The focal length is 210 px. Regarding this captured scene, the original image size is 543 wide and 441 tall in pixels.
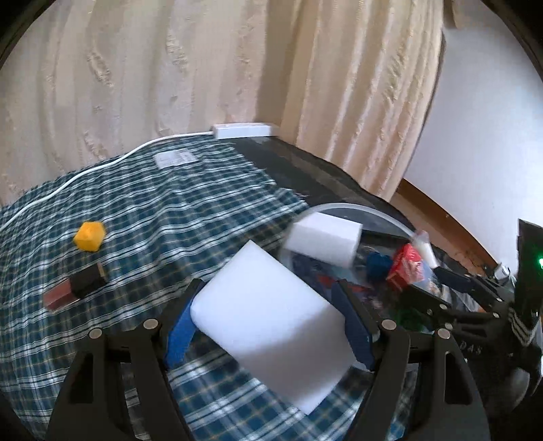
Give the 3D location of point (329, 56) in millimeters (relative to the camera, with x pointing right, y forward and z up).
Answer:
(172, 419, 478)

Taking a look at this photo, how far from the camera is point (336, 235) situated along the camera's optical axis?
177 millimetres

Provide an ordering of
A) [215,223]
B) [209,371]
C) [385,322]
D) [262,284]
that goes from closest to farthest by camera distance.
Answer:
[385,322]
[262,284]
[209,371]
[215,223]

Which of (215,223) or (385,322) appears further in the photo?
(215,223)

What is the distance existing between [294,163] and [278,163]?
39mm

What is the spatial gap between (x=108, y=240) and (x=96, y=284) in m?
0.073

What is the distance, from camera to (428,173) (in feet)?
6.043

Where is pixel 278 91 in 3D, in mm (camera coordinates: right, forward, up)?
(28, 478, 367)

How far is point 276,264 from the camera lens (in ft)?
0.348

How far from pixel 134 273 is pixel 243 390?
15.6 centimetres

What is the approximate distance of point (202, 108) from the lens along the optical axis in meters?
0.424

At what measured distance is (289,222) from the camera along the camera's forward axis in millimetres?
274

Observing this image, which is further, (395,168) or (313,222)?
(395,168)

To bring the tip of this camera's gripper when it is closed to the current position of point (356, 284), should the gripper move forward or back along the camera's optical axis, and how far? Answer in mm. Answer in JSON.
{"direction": "forward", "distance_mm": 50}

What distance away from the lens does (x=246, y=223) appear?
263mm

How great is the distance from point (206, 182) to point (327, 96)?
1.488 ft

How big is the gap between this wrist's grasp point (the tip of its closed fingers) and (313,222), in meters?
0.085

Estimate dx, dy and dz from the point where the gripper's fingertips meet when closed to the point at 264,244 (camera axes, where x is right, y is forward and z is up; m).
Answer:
(-0.003, 0.109, 0.014)

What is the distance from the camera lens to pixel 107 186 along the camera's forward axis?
28.1 centimetres

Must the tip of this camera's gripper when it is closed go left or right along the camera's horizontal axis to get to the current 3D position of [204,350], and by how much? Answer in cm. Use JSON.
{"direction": "left", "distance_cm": 5.2}

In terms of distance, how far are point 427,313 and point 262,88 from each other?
59.0 cm

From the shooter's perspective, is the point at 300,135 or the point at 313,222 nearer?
the point at 313,222

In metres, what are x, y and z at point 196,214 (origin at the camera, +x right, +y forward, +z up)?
(-0.094, 0.264, 0.016)

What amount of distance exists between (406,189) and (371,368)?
9.013ft

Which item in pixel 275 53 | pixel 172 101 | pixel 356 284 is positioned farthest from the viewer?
pixel 275 53

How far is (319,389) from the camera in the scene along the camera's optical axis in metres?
0.075

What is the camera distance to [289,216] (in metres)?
0.285
